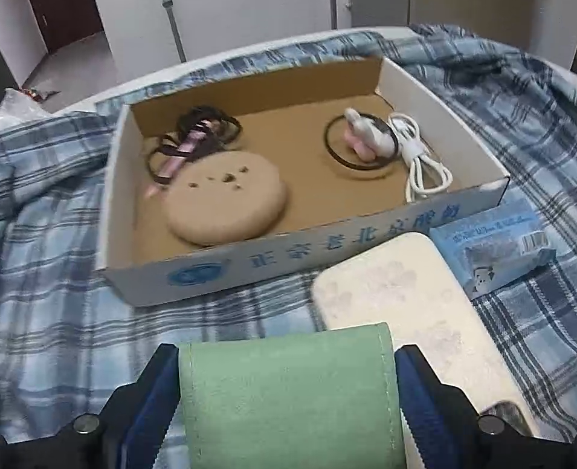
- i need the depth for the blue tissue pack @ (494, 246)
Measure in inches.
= 7.1
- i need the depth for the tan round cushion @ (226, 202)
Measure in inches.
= 9.0
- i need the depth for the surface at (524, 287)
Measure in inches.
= 7.6
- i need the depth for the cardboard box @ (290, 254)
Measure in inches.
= 7.6
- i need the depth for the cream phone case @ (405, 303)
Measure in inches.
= 6.9
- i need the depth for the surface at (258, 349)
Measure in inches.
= 4.5
